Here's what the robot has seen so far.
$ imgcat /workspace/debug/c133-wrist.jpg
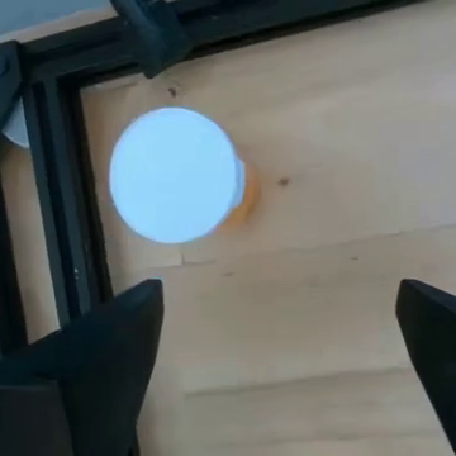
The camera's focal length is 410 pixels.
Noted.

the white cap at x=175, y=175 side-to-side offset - left: 1.2 inches
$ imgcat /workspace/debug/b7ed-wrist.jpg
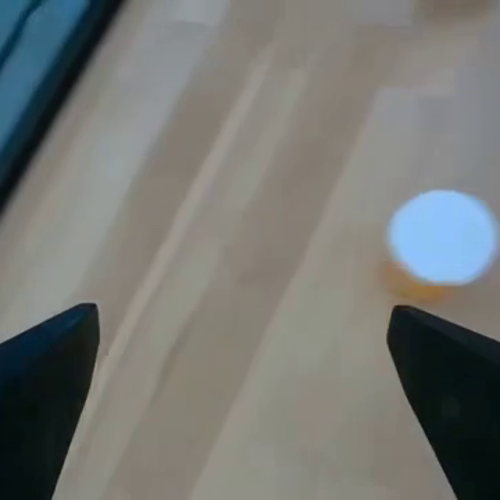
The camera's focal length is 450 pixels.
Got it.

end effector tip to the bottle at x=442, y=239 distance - 5.5 inches
